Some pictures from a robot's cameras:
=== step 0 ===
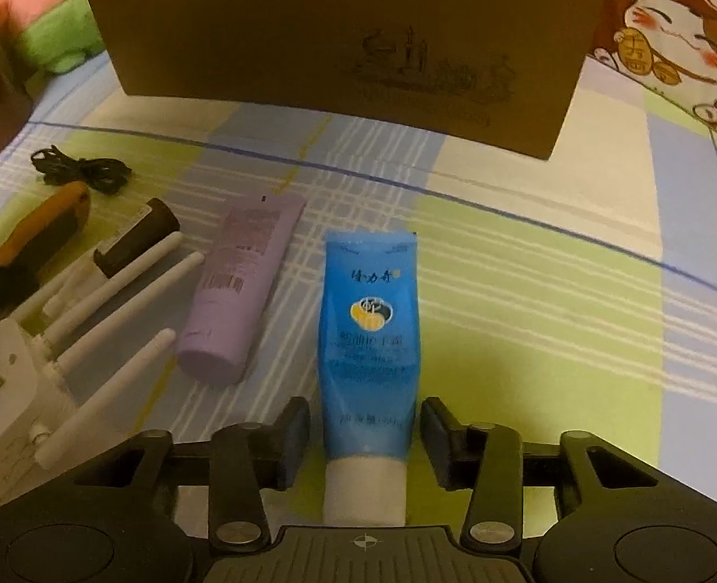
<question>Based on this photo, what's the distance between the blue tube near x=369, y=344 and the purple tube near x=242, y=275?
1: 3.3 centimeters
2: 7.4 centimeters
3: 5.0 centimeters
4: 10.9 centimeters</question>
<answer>2</answer>
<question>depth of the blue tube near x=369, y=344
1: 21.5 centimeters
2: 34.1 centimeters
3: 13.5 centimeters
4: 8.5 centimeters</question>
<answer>3</answer>
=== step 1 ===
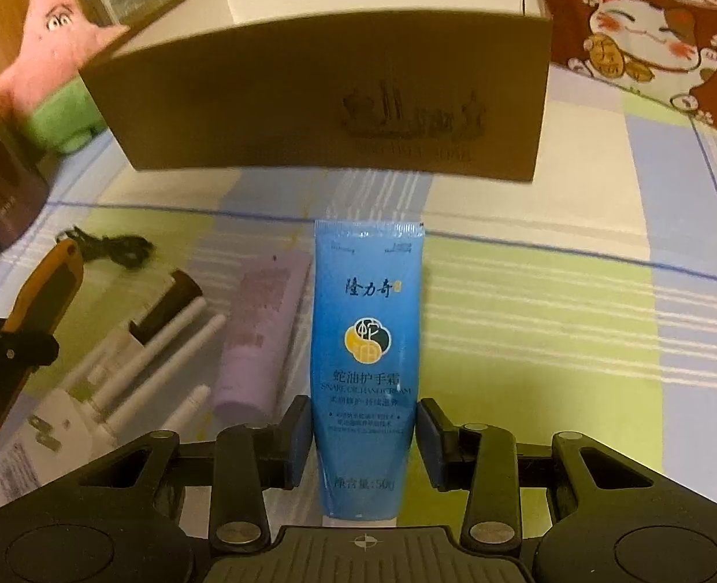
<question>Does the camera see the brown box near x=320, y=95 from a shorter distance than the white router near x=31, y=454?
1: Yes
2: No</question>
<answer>2</answer>
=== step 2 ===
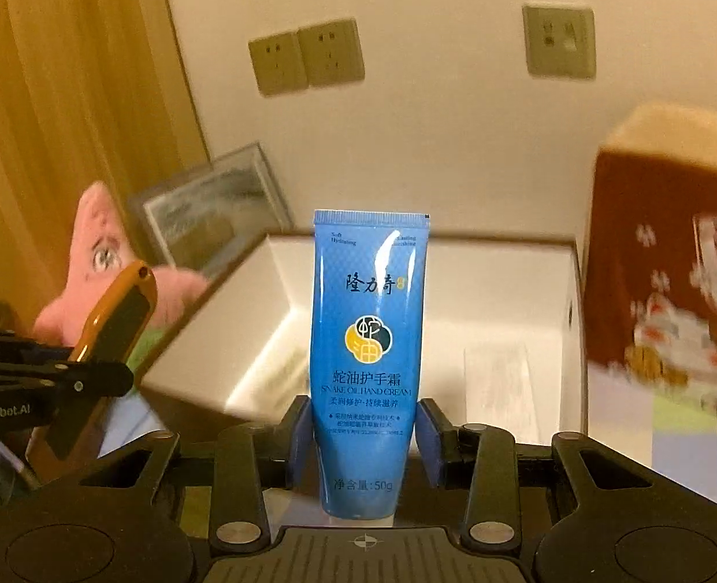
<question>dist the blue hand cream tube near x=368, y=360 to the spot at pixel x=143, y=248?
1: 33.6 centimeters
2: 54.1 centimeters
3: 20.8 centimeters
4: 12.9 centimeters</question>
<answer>2</answer>
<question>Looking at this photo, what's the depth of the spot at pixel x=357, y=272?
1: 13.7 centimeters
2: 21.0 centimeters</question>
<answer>1</answer>
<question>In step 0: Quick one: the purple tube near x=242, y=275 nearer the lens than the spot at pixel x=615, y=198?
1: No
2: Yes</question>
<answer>2</answer>
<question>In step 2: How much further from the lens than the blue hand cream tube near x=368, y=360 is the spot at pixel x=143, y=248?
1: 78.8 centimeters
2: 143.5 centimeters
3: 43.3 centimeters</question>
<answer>3</answer>
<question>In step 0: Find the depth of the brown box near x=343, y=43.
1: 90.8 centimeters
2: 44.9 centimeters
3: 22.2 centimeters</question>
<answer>3</answer>
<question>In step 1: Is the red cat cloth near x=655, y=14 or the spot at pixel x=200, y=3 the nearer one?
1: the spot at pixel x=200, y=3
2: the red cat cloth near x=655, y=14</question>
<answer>2</answer>
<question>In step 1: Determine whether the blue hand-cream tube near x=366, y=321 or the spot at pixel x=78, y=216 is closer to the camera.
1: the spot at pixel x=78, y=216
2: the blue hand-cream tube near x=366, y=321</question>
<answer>2</answer>
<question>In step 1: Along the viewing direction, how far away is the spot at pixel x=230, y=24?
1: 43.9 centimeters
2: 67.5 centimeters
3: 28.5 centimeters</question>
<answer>1</answer>
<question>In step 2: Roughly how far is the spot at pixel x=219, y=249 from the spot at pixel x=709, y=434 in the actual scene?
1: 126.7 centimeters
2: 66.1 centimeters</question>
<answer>2</answer>
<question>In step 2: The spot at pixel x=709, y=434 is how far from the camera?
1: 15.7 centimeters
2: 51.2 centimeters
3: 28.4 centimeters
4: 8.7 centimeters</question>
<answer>3</answer>
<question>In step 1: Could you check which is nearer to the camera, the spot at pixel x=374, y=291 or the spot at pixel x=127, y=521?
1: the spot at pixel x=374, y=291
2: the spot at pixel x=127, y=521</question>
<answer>2</answer>
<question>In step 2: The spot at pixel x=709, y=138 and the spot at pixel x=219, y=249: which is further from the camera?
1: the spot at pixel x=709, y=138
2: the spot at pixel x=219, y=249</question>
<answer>2</answer>
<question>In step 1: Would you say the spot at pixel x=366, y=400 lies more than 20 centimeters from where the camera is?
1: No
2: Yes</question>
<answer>1</answer>
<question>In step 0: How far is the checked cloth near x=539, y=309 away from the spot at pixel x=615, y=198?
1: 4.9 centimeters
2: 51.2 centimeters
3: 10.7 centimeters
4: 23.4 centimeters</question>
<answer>3</answer>
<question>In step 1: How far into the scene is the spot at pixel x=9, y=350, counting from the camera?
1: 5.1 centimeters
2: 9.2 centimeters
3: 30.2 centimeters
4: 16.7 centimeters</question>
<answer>4</answer>
